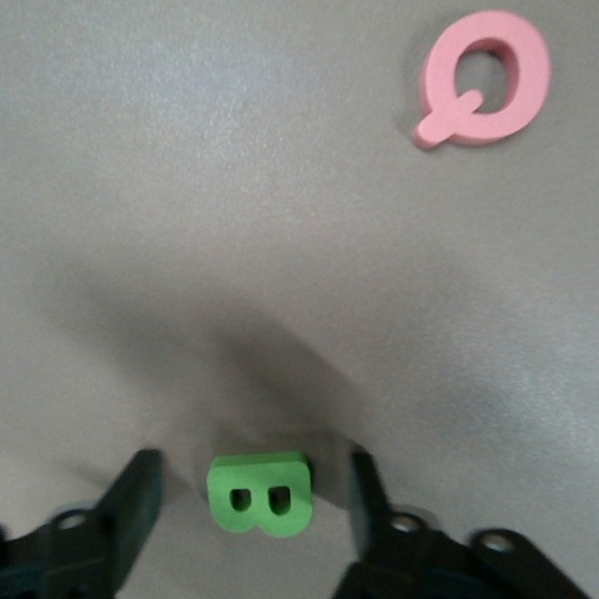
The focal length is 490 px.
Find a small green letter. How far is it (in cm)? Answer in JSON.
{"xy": [260, 489], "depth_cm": 14.5}
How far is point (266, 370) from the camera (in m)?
0.147
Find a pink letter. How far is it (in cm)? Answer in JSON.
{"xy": [501, 34], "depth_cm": 12.5}
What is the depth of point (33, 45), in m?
0.133
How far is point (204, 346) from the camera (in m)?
0.146
